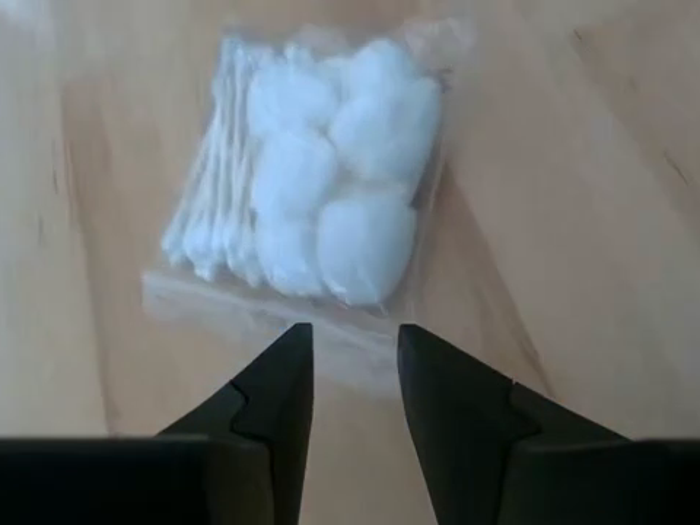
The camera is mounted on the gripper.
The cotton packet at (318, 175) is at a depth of 0.135 meters.
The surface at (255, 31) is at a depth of 0.186 meters.
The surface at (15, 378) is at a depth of 0.175 meters.
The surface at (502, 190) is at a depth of 0.143 meters.
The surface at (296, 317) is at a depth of 0.148 meters.
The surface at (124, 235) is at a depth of 0.177 meters.
